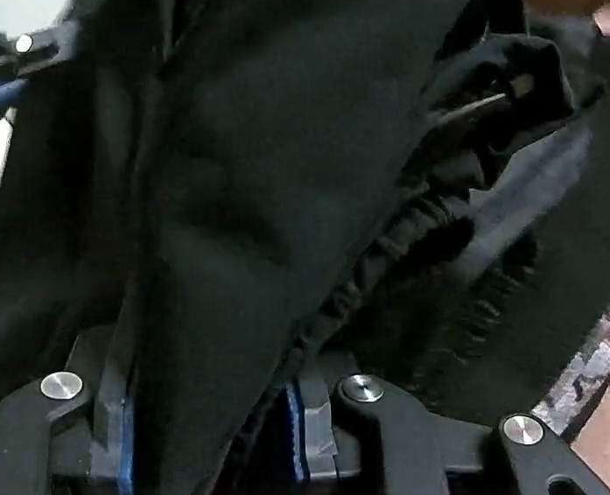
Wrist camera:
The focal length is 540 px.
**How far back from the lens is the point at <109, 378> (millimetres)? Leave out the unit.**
85

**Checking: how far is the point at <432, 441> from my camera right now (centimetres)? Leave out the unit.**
7.8

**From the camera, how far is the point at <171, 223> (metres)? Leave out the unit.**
0.082

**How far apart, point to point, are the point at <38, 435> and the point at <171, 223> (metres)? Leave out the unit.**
0.039

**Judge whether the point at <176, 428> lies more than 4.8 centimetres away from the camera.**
yep

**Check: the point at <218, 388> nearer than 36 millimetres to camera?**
nope

